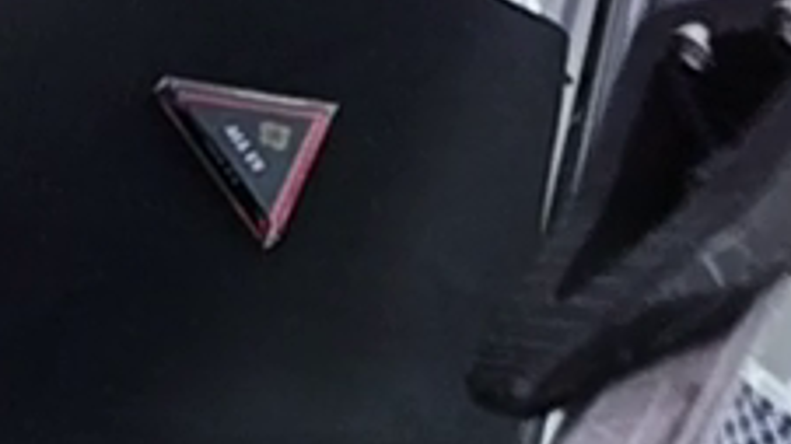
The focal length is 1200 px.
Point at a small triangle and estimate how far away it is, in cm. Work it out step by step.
Position in the image: (257, 141)
Opposite edges: (172, 121), (307, 179)
Apparent size = √((307 − 172)² + (179 − 121)²) = 147 px
Physical size ≈ 5.0 cm
Distance = focal length × physical size / apparent size = 1200 × 5.0 / 147 = 40.8 cm
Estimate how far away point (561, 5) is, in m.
0.556
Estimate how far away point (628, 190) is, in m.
0.155
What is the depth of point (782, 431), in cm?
13.3
